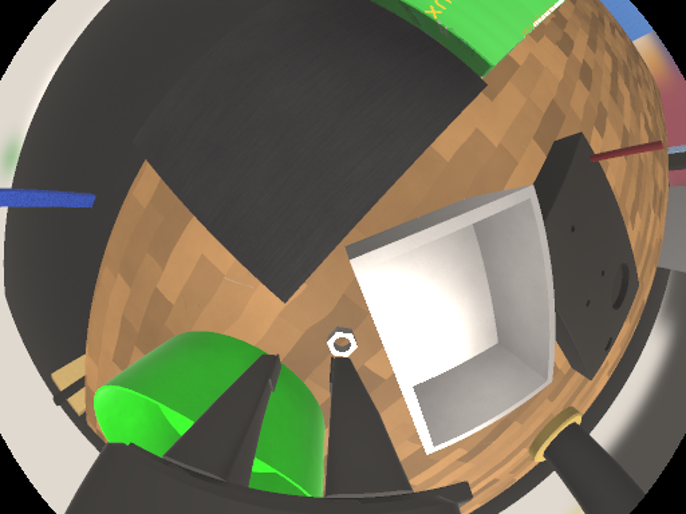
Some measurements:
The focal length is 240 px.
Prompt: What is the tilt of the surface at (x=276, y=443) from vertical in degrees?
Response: roughly 0°

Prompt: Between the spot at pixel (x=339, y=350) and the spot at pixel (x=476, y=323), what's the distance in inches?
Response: roughly 3.7 inches

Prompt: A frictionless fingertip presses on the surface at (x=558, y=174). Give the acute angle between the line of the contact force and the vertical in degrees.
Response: roughly 89°

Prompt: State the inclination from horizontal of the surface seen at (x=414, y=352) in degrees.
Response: roughly 0°

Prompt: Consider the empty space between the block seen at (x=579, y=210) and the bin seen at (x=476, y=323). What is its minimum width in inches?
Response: roughly 0.2 inches

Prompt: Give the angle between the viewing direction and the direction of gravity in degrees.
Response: roughly 7°

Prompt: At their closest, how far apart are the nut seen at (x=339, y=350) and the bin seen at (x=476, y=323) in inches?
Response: roughly 0.6 inches

